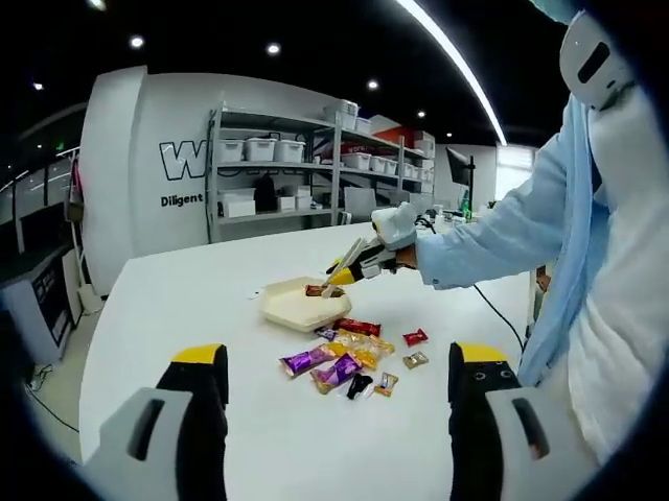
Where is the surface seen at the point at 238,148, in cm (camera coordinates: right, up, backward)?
(-101.2, 103.2, -191.7)

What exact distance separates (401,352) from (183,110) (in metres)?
3.012

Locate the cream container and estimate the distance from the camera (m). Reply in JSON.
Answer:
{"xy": [298, 308], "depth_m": 0.493}

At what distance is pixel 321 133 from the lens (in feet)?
9.723

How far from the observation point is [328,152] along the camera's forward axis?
3.280 metres

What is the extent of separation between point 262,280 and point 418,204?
10.316ft

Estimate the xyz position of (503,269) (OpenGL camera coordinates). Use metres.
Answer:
(0.302, -0.036, -0.323)

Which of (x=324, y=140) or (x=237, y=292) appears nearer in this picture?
(x=237, y=292)

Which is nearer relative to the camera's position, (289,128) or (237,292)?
(237,292)

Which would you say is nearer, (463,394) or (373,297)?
(463,394)

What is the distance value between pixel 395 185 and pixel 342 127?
6.926 feet

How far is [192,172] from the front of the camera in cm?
205.5

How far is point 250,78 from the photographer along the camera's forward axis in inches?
85.21

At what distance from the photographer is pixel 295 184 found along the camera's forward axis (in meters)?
3.030

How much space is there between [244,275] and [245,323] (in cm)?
26.5

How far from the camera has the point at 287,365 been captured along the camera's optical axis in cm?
31.1

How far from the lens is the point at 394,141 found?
4394 mm

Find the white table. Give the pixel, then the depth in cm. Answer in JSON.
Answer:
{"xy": [209, 313], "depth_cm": 43.4}

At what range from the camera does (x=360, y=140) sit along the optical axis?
324.4 centimetres
